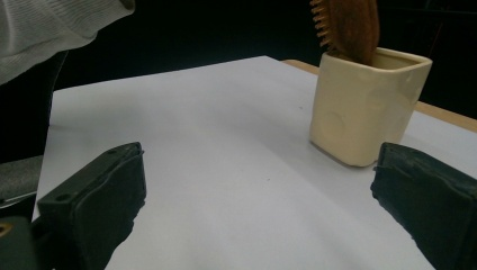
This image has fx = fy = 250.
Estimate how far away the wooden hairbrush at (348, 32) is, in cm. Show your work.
Physical size ≈ 5.6 cm
Edge pixels: (318, 32), (378, 32)
Apparent size = 378 - 318 = 60 px
Depth = focal length · physical size / apparent size = 250 · 5.6 / 60 = 23.3 cm
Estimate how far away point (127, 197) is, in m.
0.077
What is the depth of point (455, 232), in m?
0.063
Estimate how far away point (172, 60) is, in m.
1.084
